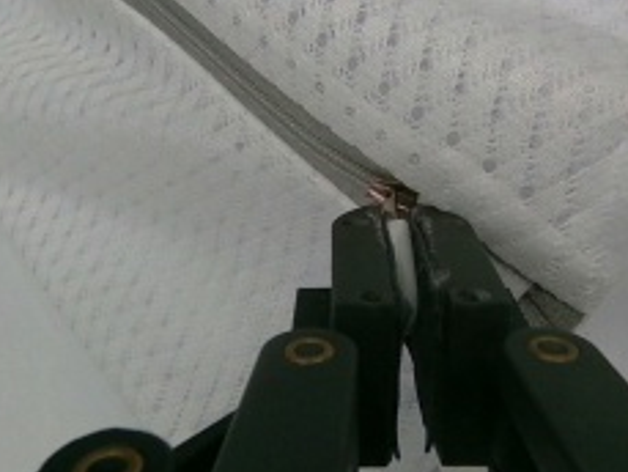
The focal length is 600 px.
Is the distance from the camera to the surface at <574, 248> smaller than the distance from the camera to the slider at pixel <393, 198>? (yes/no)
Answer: Yes
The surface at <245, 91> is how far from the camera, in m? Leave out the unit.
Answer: 0.136
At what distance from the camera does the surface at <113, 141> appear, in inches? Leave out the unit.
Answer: 6.3
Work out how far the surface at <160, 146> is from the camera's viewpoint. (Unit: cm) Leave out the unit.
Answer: 15.2
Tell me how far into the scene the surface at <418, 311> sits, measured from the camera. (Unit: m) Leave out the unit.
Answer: 0.087
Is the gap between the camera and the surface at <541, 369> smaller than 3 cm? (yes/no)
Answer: No
